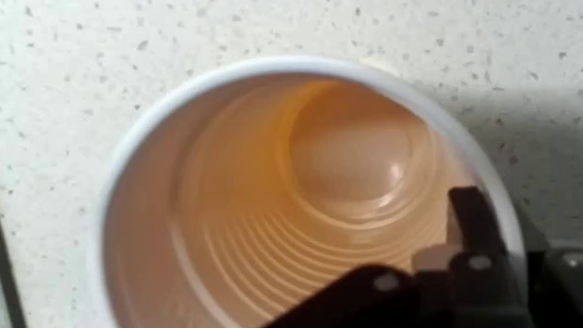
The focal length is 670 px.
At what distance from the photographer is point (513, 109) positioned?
0.782ft

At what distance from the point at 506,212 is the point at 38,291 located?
21.7 centimetres

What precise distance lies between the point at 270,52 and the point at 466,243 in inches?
5.39

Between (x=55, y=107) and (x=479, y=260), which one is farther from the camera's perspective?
(x=55, y=107)

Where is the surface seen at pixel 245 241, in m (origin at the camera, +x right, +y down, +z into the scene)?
(-0.014, 0.025, 0.218)

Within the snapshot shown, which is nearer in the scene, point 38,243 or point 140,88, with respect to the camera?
point 140,88

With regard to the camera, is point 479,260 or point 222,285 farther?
point 222,285

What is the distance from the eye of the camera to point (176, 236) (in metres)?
0.194

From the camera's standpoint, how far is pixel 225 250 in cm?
21.0

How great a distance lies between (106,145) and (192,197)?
3.29 inches

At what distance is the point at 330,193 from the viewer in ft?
0.837

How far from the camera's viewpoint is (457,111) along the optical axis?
0.242 meters

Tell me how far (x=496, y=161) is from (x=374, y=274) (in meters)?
0.138

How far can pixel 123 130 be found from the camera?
268 mm

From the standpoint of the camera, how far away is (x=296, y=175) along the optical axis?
0.252 metres

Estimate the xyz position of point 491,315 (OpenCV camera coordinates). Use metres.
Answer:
(0.030, 0.023, 0.100)

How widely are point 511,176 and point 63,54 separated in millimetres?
174

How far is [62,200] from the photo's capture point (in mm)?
280

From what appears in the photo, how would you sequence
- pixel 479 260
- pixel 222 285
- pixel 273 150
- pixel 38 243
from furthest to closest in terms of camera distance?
pixel 38 243 > pixel 273 150 > pixel 222 285 > pixel 479 260

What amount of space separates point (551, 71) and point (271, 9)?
103 mm

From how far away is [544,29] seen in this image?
230 millimetres

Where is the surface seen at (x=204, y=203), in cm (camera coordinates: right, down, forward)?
(-2.5, 1.2, 20.5)

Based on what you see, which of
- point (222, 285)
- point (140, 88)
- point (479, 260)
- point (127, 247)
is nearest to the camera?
point (479, 260)
